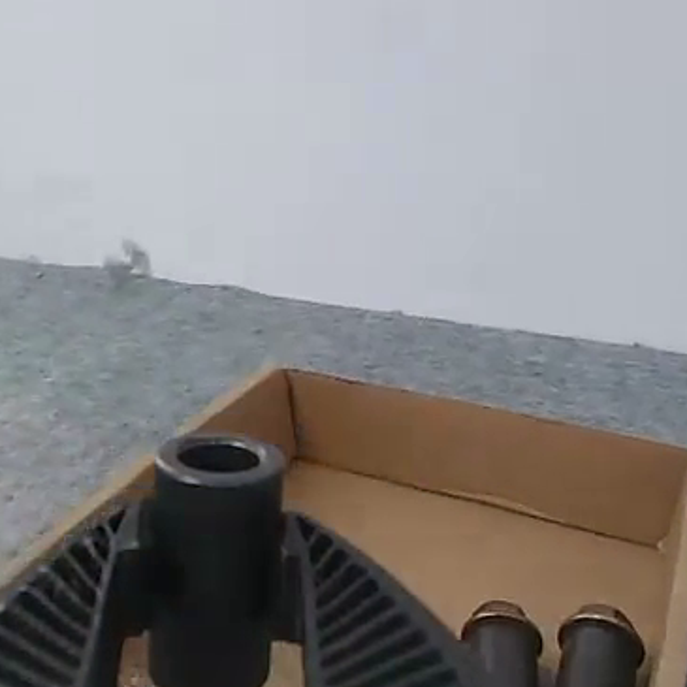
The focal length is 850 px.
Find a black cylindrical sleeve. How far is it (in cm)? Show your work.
Position in the image: (211, 582)
Opposite edges: (159, 569), (281, 569)
Span in pixels = 281 - 159 = 122 px
True span ≈ 1.6 cm
Distance from the camera = focal length × true span / span in pixels = 850 × 1.6 / 122 = 11.1 cm
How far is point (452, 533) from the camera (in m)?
0.278
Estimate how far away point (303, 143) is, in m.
0.449
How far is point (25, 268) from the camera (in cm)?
58.1
